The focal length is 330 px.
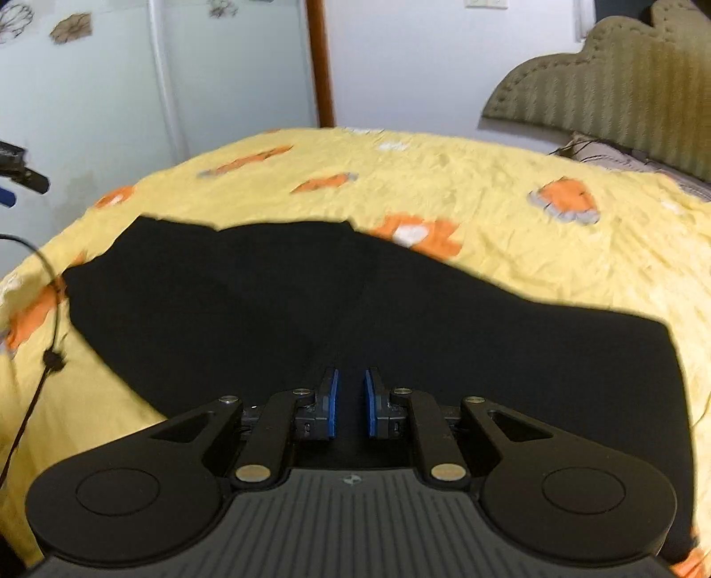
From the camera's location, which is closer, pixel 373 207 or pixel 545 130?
pixel 373 207

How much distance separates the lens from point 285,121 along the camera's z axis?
1.297m

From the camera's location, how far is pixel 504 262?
303 mm

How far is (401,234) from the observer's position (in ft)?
1.161

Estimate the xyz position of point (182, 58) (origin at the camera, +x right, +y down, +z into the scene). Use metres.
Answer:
(-0.570, -0.792, 0.773)

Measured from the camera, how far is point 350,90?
52.93 inches

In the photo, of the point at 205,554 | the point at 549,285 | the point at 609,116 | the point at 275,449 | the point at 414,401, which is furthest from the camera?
the point at 609,116

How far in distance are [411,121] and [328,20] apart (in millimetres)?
659

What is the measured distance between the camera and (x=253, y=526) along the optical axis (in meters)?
0.041

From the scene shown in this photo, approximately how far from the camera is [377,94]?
130.5 centimetres

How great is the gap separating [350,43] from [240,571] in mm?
1670

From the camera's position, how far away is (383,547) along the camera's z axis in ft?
0.125

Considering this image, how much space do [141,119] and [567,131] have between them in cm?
147.6

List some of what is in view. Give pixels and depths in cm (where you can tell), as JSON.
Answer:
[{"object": "grey patterned pillow", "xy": [622, 156], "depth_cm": 75.6}, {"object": "thin black cable", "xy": [53, 361]}, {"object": "plain white wall", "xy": [400, 58], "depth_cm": 114.6}]

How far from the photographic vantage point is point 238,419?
0.083m

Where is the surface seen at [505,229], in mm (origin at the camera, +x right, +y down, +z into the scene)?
(174, -80, 351)

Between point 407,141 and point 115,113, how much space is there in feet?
2.737

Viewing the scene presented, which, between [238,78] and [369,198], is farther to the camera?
[238,78]
